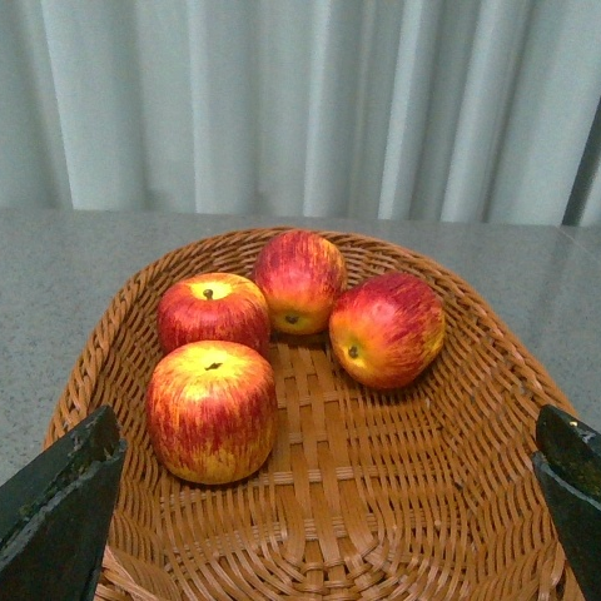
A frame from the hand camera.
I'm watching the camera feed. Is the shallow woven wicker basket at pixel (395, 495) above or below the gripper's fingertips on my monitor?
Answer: below
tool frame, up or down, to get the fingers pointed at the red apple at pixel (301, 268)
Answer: down
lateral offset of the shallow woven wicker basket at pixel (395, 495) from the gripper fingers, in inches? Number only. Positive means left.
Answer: -2.1
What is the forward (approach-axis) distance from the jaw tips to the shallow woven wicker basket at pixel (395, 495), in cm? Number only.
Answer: 9.6
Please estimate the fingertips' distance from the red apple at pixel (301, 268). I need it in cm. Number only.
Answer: 24.6
